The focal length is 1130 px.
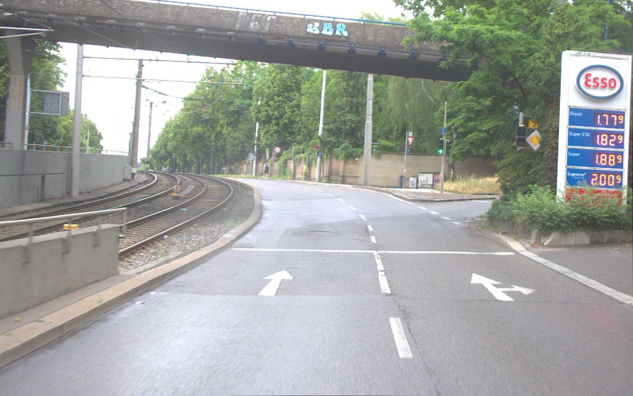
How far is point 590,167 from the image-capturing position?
28.2m

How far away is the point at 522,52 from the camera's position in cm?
3032

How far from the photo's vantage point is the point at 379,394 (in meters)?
8.29

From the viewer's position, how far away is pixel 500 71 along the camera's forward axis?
3212cm

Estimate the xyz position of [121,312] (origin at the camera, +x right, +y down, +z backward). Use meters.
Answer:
(-2.20, 1.35, -12.90)

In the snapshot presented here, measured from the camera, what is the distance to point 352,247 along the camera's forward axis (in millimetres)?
25684

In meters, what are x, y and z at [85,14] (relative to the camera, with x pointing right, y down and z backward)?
(-7.57, -5.90, -37.43)

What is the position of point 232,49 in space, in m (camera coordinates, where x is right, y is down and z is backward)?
(-2.87, -5.01, -39.37)

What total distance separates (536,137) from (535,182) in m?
1.61

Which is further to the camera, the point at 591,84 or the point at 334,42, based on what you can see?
the point at 334,42

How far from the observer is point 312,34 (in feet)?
121

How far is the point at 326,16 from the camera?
37533 mm

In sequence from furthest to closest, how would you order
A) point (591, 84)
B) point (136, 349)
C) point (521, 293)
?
point (591, 84) → point (521, 293) → point (136, 349)

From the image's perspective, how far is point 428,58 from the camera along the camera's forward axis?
36.9 m

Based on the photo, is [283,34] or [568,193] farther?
[283,34]

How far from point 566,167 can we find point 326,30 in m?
10.8

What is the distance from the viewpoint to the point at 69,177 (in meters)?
45.9

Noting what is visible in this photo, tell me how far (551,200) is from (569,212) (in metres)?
0.74

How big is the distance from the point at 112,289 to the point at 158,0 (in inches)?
981

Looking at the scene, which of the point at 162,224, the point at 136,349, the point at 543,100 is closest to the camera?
the point at 136,349

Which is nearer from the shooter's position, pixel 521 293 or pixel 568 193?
pixel 521 293

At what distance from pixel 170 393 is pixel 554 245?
62.5 feet

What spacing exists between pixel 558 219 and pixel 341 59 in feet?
46.8
